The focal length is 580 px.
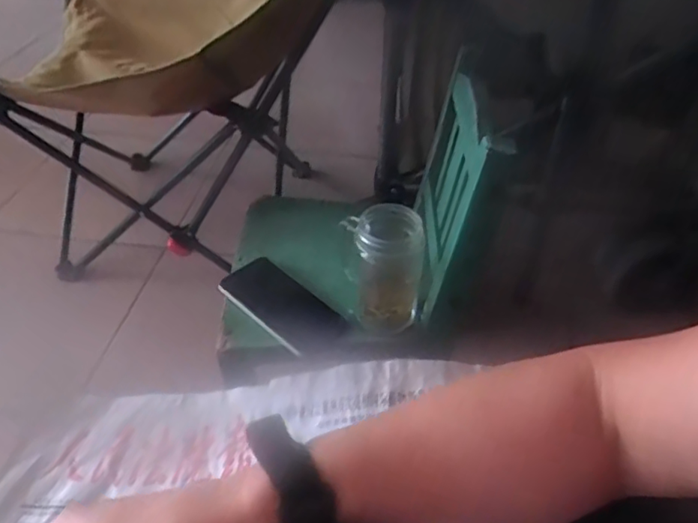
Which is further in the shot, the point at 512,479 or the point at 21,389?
the point at 21,389

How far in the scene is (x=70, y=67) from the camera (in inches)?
37.80

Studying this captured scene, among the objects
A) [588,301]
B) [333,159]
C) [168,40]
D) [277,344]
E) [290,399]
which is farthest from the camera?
[333,159]

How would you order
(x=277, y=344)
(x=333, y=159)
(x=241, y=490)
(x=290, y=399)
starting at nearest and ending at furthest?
1. (x=241, y=490)
2. (x=290, y=399)
3. (x=277, y=344)
4. (x=333, y=159)

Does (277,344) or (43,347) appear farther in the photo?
(43,347)

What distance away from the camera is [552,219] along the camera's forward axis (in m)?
0.99

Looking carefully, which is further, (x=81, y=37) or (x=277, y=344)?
(x=81, y=37)

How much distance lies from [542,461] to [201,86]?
2.361 feet

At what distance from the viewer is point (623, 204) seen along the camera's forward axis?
3.337ft

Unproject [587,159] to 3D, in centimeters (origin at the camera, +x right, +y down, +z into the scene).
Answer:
(39.4, -16.8, 92.8)

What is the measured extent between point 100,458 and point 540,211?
80.4cm

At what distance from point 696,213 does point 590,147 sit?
241 millimetres

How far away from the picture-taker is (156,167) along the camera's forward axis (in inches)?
55.87

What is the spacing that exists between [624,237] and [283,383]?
0.87 meters

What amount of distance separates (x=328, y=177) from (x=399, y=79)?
23.40 inches

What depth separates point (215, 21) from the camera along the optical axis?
3.723 feet

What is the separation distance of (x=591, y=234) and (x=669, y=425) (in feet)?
2.74

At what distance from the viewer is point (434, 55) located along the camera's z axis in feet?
2.56

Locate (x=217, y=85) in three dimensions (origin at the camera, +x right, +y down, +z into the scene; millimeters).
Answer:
(-190, -256, 847)

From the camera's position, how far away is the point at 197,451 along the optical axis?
0.42m

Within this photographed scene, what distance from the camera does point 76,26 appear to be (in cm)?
109.0

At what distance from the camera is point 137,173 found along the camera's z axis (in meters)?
1.35

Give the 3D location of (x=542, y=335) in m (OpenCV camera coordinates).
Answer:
(0.328, 0.125, 0.956)
